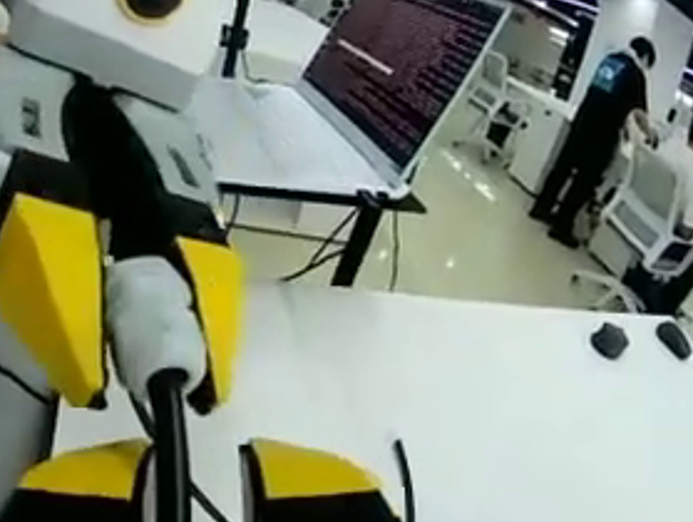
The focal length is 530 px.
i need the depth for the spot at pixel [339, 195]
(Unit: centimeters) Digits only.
55.3
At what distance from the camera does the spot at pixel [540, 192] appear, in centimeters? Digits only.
363.2
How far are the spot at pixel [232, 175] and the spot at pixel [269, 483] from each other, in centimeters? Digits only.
43.8
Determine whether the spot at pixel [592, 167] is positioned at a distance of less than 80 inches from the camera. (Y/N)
N
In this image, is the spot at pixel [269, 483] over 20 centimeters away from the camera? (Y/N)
N
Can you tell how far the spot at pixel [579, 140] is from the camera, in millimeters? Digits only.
3314
